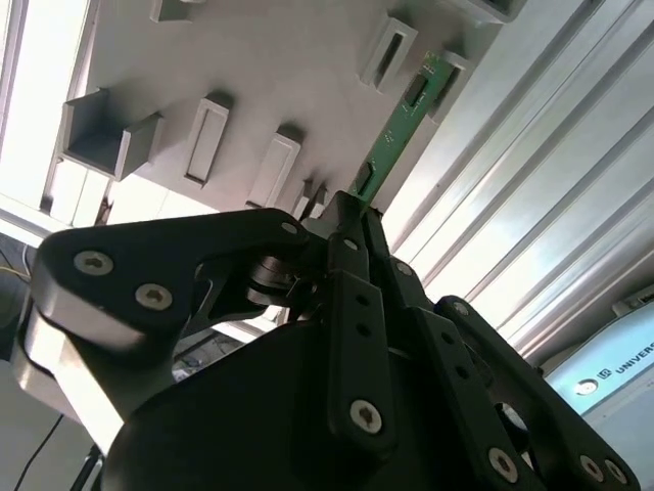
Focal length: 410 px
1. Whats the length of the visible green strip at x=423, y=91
61 mm.
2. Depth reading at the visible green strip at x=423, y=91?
156 mm.
